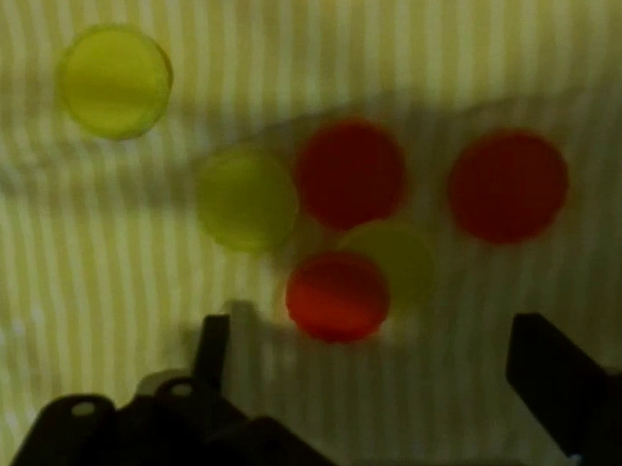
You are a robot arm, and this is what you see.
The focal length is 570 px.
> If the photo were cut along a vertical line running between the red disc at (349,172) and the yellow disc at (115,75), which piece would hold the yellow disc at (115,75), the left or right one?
left
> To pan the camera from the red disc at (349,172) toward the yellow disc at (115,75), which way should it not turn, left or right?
right
